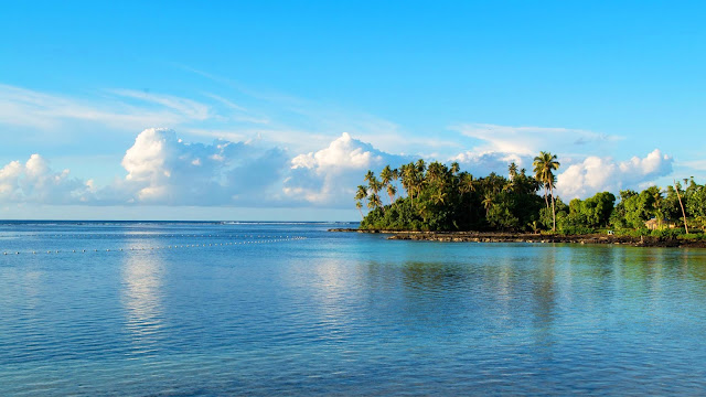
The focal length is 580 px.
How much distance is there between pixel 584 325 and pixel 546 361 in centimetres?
784

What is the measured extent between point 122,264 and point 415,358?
52.1 meters

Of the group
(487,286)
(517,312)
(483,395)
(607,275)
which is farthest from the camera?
(607,275)

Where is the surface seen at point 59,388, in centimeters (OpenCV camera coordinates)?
(-875, 566, 1731)

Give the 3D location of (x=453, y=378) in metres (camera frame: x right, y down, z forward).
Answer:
(3.22, 5.76, 18.58)

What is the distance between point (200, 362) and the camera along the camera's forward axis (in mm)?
20406

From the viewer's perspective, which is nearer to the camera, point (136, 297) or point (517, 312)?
point (517, 312)

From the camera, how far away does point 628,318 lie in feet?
97.2

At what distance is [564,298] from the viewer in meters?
37.0

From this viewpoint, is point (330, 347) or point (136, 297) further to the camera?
point (136, 297)

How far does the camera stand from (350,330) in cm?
2627

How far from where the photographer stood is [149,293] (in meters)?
38.8

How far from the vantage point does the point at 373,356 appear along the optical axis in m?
21.3

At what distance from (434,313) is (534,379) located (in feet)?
40.6

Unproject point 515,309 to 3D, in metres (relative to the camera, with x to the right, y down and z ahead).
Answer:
(9.05, 6.16, 32.34)

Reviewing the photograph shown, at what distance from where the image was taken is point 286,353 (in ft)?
71.3

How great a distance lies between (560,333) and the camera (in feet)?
84.1

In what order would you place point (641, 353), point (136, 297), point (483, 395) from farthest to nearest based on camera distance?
point (136, 297) > point (641, 353) > point (483, 395)

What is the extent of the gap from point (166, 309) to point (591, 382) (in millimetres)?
22448

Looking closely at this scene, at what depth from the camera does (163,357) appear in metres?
21.0

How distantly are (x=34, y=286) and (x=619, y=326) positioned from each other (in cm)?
3891

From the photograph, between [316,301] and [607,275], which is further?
[607,275]

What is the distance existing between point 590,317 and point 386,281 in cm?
1949
